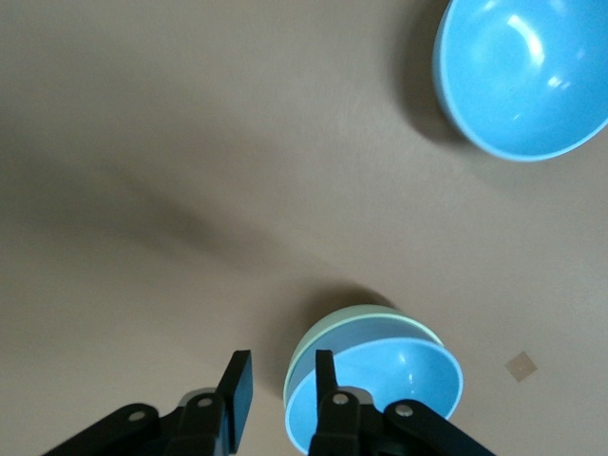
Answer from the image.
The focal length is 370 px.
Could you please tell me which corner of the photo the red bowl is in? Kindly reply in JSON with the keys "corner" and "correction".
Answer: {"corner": "top right", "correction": "The bowl in that corner is blue, not red."}
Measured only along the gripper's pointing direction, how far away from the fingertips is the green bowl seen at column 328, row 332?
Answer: roughly 10.2 cm
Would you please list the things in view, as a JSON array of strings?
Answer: ["blue bowl at the top right", "blue bowl near the gripper", "pale green bowl", "black gripper fingers", "small tan square mark", "light-coloured surface"]
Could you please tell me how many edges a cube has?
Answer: Twelve edges
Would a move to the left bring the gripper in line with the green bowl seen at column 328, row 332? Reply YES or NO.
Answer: NO
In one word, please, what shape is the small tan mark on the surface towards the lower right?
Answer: Square
